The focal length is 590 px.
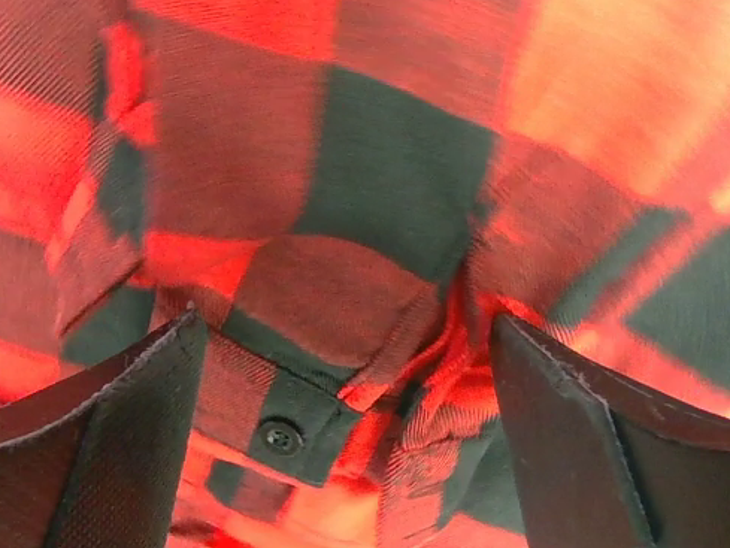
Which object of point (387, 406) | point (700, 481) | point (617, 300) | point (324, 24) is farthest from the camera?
point (387, 406)

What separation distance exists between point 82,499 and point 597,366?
0.284 feet

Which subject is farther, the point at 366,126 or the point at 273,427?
the point at 273,427

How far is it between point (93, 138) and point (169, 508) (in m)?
0.082

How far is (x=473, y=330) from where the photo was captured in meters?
0.144

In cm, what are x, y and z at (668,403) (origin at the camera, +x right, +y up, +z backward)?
(4.6, -2.0, -8.9)

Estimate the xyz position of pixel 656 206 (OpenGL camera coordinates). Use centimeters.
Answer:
(6.2, 1.4, -12.4)

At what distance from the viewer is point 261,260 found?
0.141 m

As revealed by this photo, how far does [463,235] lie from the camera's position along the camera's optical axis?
13.2cm

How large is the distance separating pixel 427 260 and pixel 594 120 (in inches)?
1.84

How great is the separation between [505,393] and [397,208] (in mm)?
49

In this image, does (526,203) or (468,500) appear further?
(468,500)

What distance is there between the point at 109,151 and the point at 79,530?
8.2cm

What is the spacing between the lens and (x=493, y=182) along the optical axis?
0.412ft

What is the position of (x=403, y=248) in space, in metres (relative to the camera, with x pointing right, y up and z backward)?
(0.009, 0.006, -0.136)

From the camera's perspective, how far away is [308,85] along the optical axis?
0.121 m

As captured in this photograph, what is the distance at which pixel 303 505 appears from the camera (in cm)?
17.6

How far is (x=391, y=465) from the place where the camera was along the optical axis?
0.163 m

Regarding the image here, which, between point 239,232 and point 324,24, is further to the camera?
point 239,232

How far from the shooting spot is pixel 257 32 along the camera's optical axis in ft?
0.382

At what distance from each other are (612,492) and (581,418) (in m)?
0.013

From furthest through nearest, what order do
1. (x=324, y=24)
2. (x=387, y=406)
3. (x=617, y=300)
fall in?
(x=387, y=406) > (x=617, y=300) > (x=324, y=24)

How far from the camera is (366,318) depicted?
14.4cm
